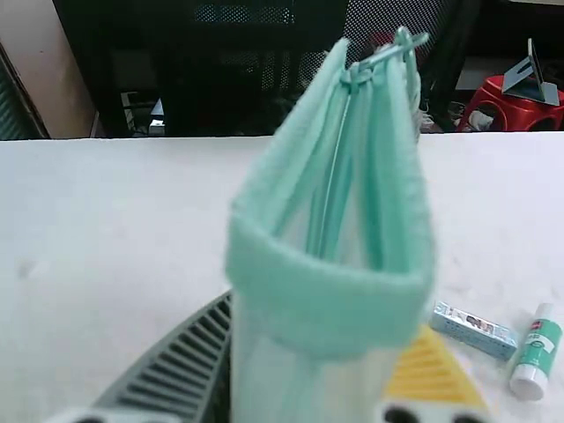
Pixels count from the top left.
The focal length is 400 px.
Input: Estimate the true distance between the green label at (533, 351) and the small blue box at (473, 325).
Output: 38 mm
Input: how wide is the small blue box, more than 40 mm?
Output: no
